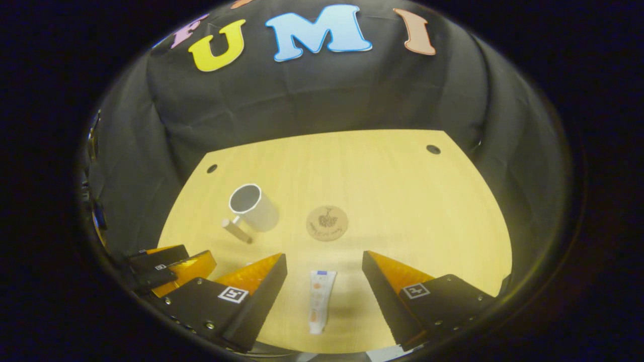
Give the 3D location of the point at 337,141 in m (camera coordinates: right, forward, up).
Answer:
(0.073, 0.567, 0.229)

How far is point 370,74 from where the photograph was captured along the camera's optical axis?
385 millimetres

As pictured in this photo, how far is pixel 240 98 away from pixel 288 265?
0.677 metres

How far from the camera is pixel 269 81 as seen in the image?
0.438 m

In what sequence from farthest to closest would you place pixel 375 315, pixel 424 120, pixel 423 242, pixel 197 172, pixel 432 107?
pixel 197 172 > pixel 424 120 > pixel 432 107 > pixel 423 242 > pixel 375 315

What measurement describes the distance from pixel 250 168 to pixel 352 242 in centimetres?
45.3

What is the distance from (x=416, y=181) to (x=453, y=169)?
16.4cm

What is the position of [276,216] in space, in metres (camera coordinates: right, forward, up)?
(-0.095, 0.371, -0.052)

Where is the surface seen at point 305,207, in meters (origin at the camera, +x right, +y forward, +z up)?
(-0.030, 0.399, -0.029)

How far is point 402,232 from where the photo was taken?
1.016ft

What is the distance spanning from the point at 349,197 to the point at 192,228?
516 mm

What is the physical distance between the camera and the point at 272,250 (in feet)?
1.101

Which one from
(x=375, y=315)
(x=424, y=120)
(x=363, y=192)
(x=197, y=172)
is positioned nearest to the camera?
(x=375, y=315)

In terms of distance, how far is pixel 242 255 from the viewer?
1.102 ft

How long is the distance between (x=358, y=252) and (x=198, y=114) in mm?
899

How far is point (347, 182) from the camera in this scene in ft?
1.404

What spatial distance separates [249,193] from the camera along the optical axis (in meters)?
0.337

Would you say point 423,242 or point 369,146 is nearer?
point 423,242

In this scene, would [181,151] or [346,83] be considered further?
[181,151]

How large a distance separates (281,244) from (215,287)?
280mm

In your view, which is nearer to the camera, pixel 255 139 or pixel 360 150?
pixel 360 150

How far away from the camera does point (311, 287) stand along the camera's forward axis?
269 mm

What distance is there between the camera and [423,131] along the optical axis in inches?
20.77
